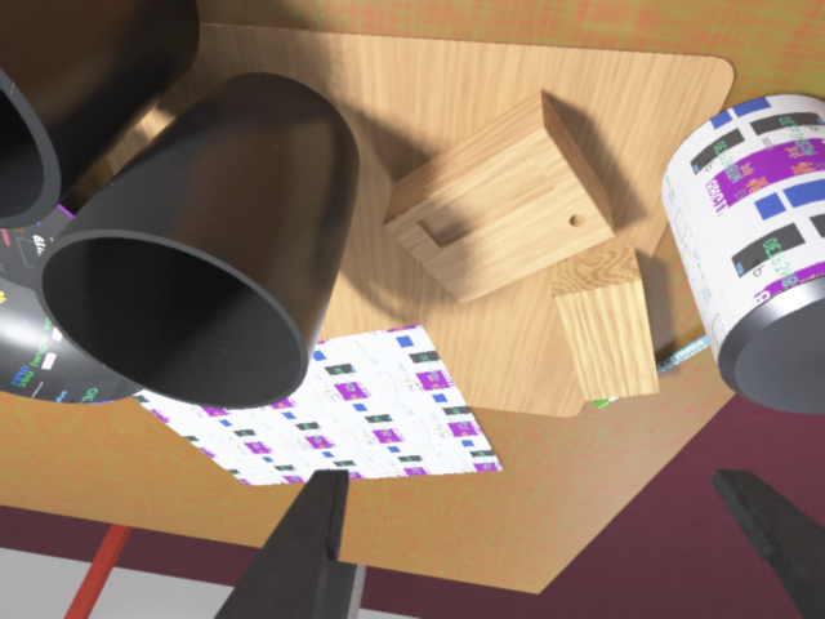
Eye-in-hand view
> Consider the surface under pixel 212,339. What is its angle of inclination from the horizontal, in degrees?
roughly 89°
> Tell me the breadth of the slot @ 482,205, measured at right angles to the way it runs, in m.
roughly 0.020 metres
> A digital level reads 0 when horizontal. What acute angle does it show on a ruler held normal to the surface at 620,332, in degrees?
roughly 90°
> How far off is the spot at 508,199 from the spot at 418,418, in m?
roughly 0.251 metres
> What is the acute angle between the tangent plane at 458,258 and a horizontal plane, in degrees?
roughly 0°
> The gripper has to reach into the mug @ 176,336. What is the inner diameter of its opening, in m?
roughly 0.090 metres
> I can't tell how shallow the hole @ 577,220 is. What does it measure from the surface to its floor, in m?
roughly 0.005 metres
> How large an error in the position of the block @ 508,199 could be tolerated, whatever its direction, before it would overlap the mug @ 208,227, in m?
roughly 0.015 metres
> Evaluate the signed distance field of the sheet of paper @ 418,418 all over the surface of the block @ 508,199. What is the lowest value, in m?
roughly 0.063 metres
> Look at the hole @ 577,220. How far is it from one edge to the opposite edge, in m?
roughly 0.007 metres
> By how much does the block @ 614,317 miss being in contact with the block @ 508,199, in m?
roughly 0.027 metres
